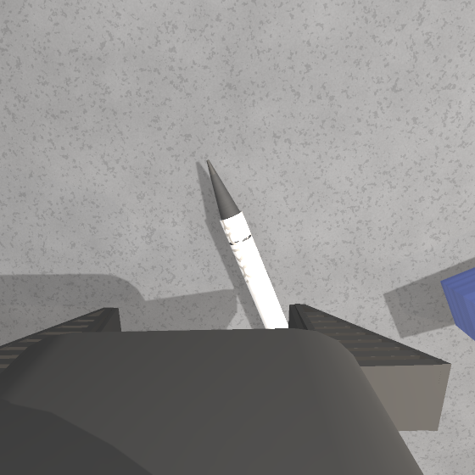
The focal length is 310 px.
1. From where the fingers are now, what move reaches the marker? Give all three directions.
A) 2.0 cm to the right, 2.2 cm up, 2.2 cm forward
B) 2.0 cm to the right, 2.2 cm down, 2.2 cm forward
A) 2.0 cm to the right, 2.2 cm up, 2.2 cm forward
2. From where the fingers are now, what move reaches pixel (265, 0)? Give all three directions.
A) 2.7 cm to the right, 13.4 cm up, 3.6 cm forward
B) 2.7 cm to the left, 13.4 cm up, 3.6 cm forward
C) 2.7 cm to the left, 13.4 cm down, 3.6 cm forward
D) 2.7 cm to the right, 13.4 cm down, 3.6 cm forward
A) 2.7 cm to the right, 13.4 cm up, 3.6 cm forward
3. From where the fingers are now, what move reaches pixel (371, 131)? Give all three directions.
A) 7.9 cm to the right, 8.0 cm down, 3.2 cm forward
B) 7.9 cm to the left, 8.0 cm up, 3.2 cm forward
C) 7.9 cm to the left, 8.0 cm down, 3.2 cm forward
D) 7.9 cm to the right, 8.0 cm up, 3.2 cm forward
D) 7.9 cm to the right, 8.0 cm up, 3.2 cm forward
